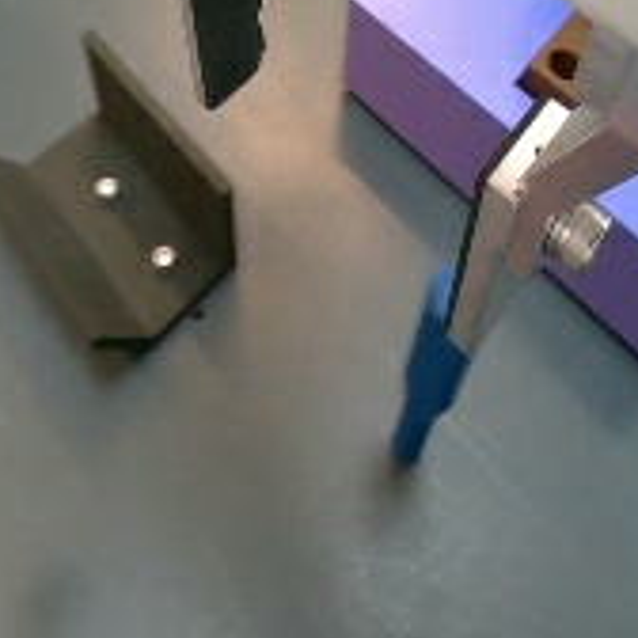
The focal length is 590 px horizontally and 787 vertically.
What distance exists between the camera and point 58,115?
36.3 centimetres

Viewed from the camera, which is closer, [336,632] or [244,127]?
[336,632]

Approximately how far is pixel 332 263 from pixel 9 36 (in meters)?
0.254

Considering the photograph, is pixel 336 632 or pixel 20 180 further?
pixel 20 180

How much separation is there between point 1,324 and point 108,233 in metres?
0.064

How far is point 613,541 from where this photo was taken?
0.906ft

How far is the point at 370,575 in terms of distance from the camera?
26.4 centimetres

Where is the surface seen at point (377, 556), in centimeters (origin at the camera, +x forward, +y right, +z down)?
(26.7, 2.6, 8.0)

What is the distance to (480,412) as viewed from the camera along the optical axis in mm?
299

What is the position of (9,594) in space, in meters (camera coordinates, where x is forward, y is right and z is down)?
(0.252, -0.133, 0.089)

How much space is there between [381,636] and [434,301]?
0.118m

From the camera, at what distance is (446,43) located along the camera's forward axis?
1.069ft

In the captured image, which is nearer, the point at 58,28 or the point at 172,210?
the point at 172,210

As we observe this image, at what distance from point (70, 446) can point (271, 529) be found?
0.101 meters

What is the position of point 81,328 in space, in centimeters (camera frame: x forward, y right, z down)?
(26.3, -10.6, 0.3)

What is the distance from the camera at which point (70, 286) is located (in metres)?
0.276

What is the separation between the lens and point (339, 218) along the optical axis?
342 mm

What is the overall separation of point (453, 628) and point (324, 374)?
106 millimetres

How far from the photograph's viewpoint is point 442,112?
33.0 cm

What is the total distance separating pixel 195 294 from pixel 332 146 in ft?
0.377

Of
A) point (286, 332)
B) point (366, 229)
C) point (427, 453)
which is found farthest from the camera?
point (366, 229)

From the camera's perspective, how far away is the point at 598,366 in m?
0.313

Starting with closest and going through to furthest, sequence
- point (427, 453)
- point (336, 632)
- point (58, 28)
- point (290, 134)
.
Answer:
1. point (336, 632)
2. point (427, 453)
3. point (290, 134)
4. point (58, 28)
